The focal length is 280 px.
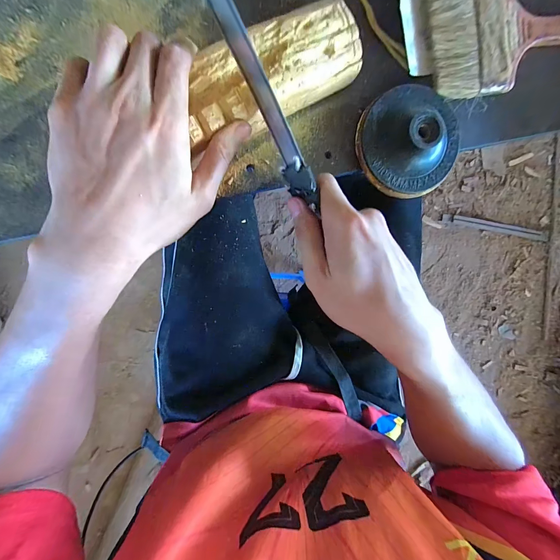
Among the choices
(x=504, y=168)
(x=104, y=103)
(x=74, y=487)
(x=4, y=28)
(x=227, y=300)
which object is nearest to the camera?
(x=104, y=103)

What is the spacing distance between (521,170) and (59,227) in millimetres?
1450

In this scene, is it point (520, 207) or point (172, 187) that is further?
point (520, 207)

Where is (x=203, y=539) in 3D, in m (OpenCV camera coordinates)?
(-0.054, 0.184, 0.200)

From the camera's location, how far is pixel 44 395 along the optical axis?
0.21 m

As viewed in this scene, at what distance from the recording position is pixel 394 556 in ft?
0.60

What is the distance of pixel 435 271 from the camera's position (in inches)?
42.30

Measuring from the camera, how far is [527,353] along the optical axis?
1138 millimetres

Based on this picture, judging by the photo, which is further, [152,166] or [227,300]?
[227,300]

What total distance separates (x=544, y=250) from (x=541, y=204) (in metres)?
0.18

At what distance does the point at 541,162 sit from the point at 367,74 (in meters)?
1.29

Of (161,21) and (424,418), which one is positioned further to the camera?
(424,418)

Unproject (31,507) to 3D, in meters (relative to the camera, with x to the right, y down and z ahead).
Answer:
(-0.179, 0.164, 0.202)

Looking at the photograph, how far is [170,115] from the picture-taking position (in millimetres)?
167

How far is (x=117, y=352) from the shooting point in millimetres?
952

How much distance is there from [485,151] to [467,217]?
9.44 inches

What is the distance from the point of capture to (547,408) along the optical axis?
44.75 inches

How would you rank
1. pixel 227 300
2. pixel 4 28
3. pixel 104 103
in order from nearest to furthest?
pixel 104 103 → pixel 4 28 → pixel 227 300

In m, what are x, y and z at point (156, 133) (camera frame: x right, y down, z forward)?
(-0.072, -0.086, 0.164)

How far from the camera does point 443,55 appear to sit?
237mm

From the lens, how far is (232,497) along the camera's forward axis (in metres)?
0.24

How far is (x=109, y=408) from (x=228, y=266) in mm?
893

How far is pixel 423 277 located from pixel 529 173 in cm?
57.1
